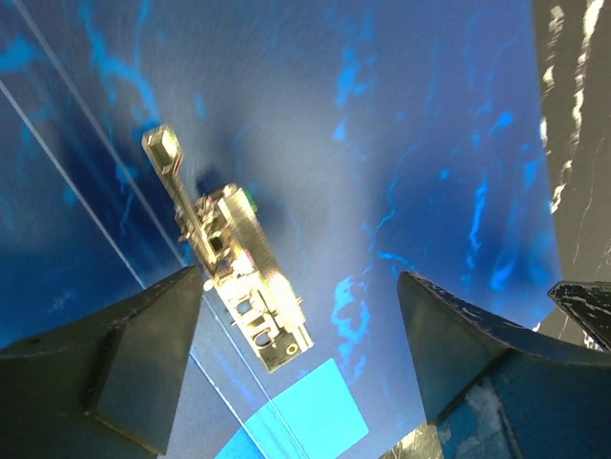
<question>Now find how far pixel (193,244) is from the metal clip near (234,258). In centimeters, please. Answer in JSON.</question>
<answer>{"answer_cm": 1.8}</answer>
<question>Now find how far pixel (88,379) is from pixel (334,344). In centimeters, please. Answer in JSON.</question>
<answer>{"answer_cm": 15.7}</answer>
<question>Now find how far pixel (118,202) is from pixel (118,165). In centimeters, please. Answer in JSON.</question>
<answer>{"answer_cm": 1.4}</answer>
<question>Now find how far pixel (343,441) is from pixel (399,83). In centimeters, please. Answer in JSON.</question>
<answer>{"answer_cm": 21.6}</answer>
<question>Which has the larger depth value, the metal clip near (234,258) or pixel (88,379)? Answer in JSON.</question>
<answer>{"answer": "metal clip near (234,258)"}</answer>
<question>Distance from camera: which is greater, pixel (193,244) or pixel (343,441)? Answer in JSON.</question>
<answer>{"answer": "pixel (343,441)"}</answer>
<question>For this image, determine the depth of pixel (399,83). In centimeters, please. Answer in JSON.</question>
<answer>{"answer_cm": 18.9}</answer>
